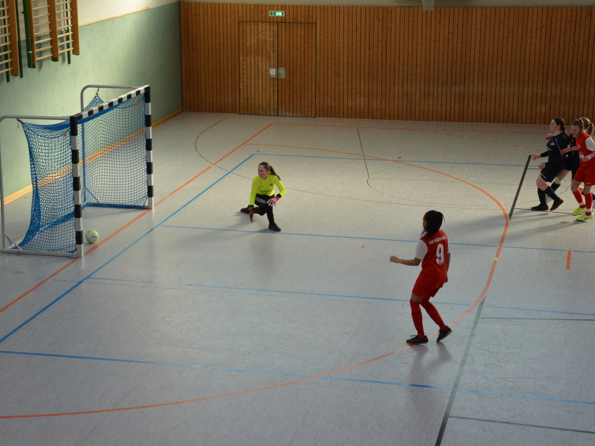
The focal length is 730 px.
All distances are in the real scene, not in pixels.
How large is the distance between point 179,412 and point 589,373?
3829 millimetres

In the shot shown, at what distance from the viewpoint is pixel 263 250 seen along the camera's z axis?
10135 mm

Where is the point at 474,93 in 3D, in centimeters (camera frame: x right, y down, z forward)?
(445, -326, 1843)

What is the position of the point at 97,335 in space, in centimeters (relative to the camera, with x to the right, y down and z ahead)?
(-211, 118, 766)

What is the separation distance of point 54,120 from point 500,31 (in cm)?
1074

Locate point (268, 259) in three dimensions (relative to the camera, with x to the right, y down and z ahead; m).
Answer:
(-0.39, 0.49, 9.79)

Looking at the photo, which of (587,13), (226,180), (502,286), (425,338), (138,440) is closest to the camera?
(138,440)

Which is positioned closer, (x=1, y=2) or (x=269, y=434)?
(x=269, y=434)

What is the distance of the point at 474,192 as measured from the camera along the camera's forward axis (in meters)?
12.8

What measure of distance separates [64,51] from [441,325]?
924 cm

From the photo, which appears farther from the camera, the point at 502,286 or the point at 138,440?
the point at 502,286

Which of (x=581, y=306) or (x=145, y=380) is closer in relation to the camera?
(x=145, y=380)

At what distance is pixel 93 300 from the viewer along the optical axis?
334 inches

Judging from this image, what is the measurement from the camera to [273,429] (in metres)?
6.09

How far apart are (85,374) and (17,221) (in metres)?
5.05

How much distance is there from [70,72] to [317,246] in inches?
264

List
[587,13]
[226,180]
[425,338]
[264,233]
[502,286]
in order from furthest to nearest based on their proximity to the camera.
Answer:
1. [587,13]
2. [226,180]
3. [264,233]
4. [502,286]
5. [425,338]

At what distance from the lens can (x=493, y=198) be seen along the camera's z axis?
40.9 feet

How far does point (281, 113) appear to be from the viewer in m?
19.4

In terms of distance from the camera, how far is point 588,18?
683 inches

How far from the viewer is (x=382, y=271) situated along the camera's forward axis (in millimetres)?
9376

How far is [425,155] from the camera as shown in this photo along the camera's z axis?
50.3 ft

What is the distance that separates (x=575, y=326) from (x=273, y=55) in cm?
1288
